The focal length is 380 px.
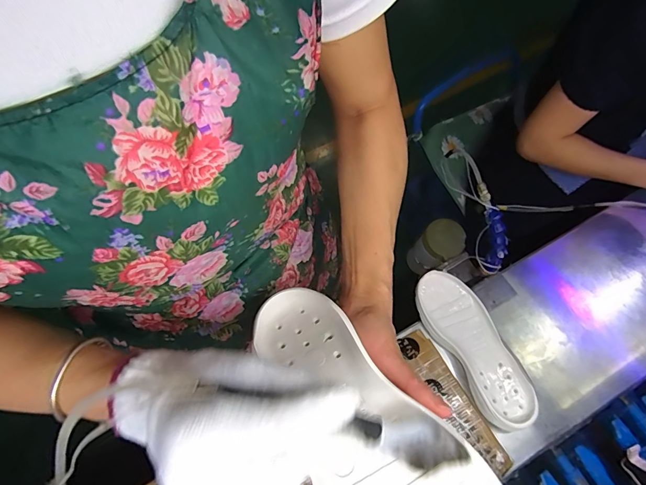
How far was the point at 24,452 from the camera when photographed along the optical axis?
0.778 m

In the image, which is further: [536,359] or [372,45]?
[536,359]

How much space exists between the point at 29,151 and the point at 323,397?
0.183 m

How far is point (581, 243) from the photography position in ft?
2.160

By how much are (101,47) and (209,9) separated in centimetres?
5.0

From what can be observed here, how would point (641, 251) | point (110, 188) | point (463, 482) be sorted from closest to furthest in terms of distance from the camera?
point (110, 188), point (463, 482), point (641, 251)

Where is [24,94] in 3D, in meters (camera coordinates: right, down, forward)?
(-0.126, -0.062, 0.161)

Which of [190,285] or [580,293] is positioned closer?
[190,285]

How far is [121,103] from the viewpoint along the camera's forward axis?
0.572 feet

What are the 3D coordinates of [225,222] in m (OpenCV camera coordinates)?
(-0.064, -0.013, 0.252)

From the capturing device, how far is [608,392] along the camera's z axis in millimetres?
549

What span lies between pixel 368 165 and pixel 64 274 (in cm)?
26.3

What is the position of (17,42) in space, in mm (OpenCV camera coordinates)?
(-123, -80, 154)

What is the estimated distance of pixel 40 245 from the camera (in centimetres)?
19.9

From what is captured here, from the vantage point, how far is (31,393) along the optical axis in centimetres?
27.7

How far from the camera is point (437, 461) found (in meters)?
0.230

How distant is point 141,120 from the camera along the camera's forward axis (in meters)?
0.179

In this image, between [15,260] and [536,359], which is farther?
[536,359]

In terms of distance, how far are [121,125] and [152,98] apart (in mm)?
20

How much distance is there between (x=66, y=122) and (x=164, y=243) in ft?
0.289

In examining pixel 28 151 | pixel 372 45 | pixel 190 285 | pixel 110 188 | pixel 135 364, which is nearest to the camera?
pixel 28 151

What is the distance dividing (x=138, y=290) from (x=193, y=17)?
182mm

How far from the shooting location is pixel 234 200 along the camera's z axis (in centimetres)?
24.0
